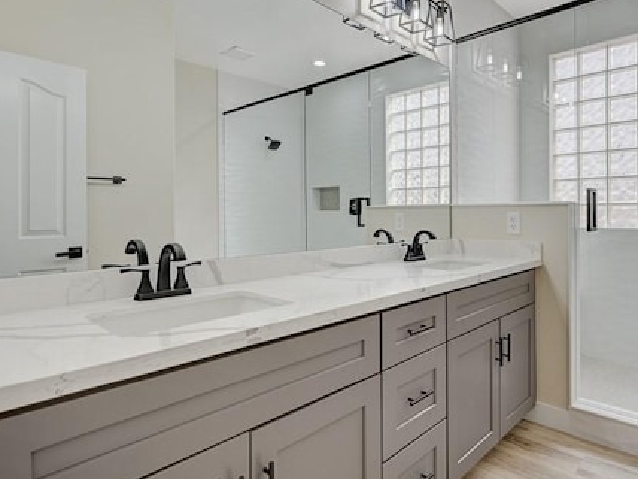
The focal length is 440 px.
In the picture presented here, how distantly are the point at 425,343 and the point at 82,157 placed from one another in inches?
46.4

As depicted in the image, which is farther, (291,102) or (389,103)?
(389,103)

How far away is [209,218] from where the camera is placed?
61.3 inches

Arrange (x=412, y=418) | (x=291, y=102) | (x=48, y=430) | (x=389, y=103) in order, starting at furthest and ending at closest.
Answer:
1. (x=389, y=103)
2. (x=291, y=102)
3. (x=412, y=418)
4. (x=48, y=430)

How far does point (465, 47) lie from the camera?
103 inches

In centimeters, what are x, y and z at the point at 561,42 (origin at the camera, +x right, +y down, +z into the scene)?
(151, -122, 251)

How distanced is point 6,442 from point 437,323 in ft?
3.94

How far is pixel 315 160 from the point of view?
6.53ft

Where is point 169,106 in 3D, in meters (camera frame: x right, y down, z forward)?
(-0.46, -0.42, 1.44)

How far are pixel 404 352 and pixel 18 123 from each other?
48.3 inches

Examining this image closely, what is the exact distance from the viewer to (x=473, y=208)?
255 centimetres

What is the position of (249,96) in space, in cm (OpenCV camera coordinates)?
(-25, -55, 169)

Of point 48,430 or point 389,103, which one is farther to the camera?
point 389,103

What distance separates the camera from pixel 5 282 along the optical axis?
3.95 ft

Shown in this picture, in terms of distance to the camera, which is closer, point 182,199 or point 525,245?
point 182,199

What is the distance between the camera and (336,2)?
6.36 ft

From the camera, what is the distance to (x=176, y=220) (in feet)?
4.85

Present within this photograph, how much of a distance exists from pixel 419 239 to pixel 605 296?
116 centimetres

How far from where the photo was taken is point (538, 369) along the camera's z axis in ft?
7.45

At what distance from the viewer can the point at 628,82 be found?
94.7 inches

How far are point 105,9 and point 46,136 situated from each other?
39 cm

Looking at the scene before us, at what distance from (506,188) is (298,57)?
1.70 meters

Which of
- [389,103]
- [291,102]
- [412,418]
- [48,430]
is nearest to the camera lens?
[48,430]
